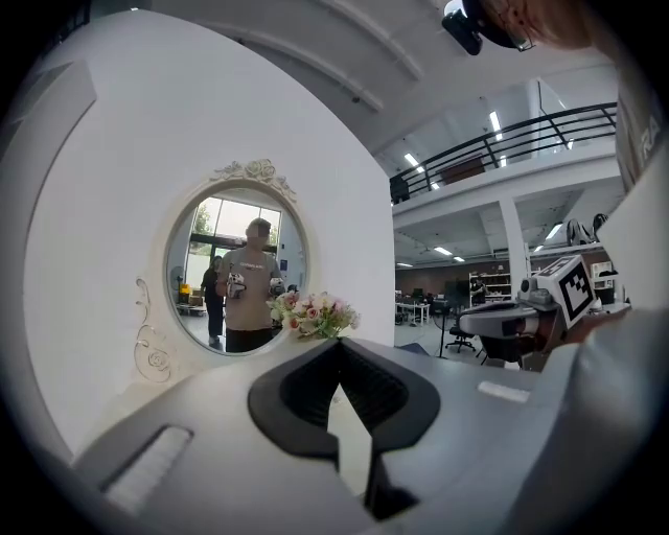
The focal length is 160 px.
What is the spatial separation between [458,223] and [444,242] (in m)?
1.353

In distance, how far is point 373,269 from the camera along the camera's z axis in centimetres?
83.1

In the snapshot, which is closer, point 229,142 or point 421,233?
point 229,142

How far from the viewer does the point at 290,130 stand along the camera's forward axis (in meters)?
0.561

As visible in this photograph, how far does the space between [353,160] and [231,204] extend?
0.715 m

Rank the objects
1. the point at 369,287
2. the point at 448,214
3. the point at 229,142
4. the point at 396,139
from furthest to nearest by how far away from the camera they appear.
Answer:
the point at 396,139 → the point at 448,214 → the point at 369,287 → the point at 229,142

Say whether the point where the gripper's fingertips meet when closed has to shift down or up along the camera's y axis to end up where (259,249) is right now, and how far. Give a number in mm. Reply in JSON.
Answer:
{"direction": "up", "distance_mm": 100}

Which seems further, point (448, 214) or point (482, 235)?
point (482, 235)

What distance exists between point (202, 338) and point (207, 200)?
1.388 feet

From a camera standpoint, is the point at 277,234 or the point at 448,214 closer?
the point at 277,234

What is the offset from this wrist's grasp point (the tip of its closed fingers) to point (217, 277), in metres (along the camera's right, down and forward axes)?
(-0.366, -0.009, 0.306)

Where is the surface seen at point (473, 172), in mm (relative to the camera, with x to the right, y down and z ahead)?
(2209, -1453, 1854)

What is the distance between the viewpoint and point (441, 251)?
13.221 feet

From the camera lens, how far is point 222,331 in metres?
0.400

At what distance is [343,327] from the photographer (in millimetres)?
517

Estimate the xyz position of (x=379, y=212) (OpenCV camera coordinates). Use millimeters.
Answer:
(275, -313, 935)

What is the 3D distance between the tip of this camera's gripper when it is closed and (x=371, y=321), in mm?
744

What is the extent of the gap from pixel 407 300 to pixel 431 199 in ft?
12.248

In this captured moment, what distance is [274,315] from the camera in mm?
494

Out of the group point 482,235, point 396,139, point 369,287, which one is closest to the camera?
point 369,287

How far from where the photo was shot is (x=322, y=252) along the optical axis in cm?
61.5

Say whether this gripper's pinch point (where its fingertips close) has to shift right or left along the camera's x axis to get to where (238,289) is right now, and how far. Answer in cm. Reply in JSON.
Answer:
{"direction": "left", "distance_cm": 31.2}

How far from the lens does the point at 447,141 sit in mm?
3246

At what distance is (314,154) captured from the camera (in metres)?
0.631

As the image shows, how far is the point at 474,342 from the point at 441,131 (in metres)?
5.355

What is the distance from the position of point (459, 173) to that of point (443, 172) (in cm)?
32.9

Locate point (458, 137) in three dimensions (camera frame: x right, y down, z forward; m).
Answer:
(3.376, -3.466, 2.982)
